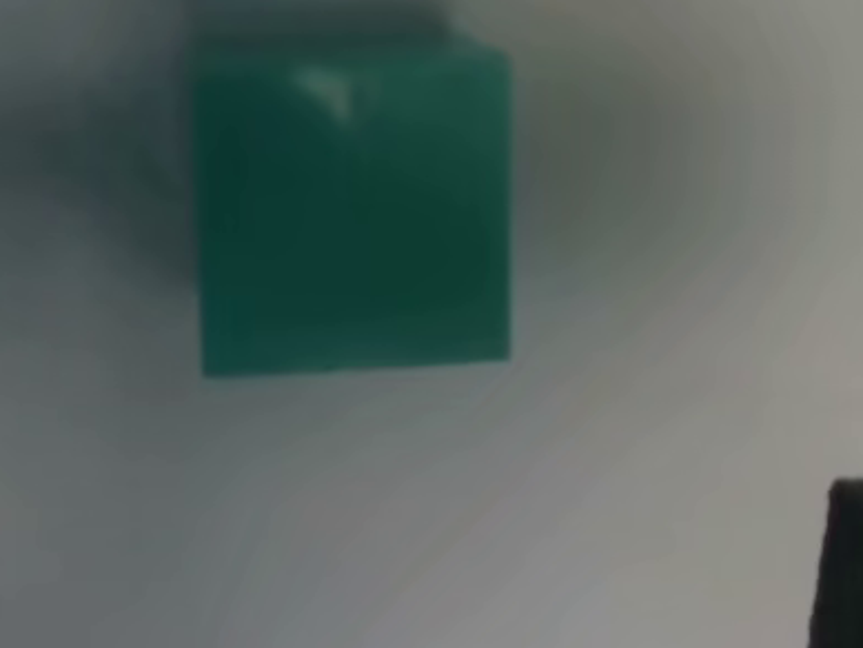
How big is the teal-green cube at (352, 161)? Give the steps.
Physical size: about 4.6 cm
Opposite edges: (350, 42), (356, 366)
Size in pixels = sqrt((356 - 350)^2 + (366 - 42)^2) = 324 px
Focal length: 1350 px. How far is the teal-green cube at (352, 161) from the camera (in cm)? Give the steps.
Depth = focal length * physical size / size in pixels = 1350 * 4.6 / 324 = 19.2 cm
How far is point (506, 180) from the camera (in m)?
0.19
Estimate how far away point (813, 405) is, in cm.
24.4
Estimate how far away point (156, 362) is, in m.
0.23
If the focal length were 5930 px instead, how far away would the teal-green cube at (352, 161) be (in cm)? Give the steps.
Depth = focal length * physical size / size in pixels = 5930 * 4.6 / 324 = 84.2 cm
